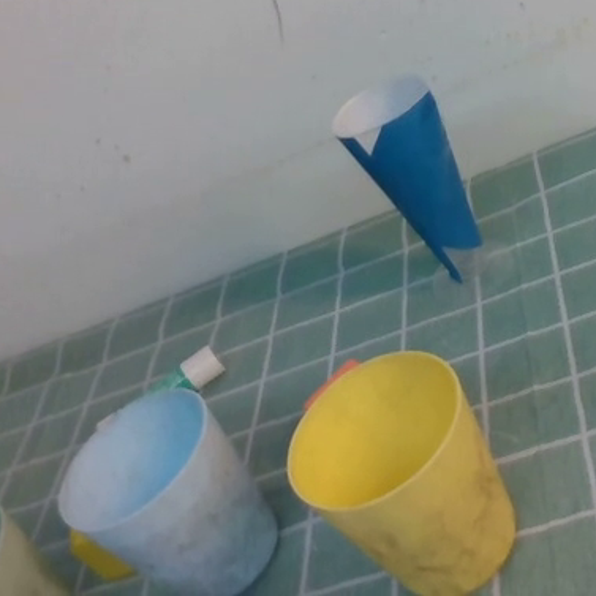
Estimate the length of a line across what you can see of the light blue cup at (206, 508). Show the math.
True size: about 10.4 cm
Edge pixels: (95, 434), (270, 551)
Apparent size = sqrt((270 - 95)^2 + (551 - 434)^2) = 211 px
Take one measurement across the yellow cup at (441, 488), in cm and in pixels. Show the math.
True size: about 10.0 cm
Edge pixels: (325, 389), (509, 546)
Apparent size = sqrt((509 - 325)^2 + (546 - 389)^2) = 242 px
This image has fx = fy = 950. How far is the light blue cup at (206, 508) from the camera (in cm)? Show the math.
Distance from the camera = focal length * true size / apparent size = 950 * 10.4 / 211 = 46.8 cm
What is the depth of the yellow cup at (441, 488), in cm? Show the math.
Distance from the camera = focal length * true size / apparent size = 950 * 10.0 / 242 = 39.3 cm
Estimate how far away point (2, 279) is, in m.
0.693
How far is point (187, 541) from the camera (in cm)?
44.0
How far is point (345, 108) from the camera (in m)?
0.564
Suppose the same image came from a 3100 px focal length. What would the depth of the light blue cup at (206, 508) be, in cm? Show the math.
Distance from the camera = focal length * true size / apparent size = 3100 * 10.4 / 211 = 152.8 cm
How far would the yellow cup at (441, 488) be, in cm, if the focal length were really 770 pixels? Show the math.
Distance from the camera = focal length * true size / apparent size = 770 * 10.0 / 242 = 31.8 cm
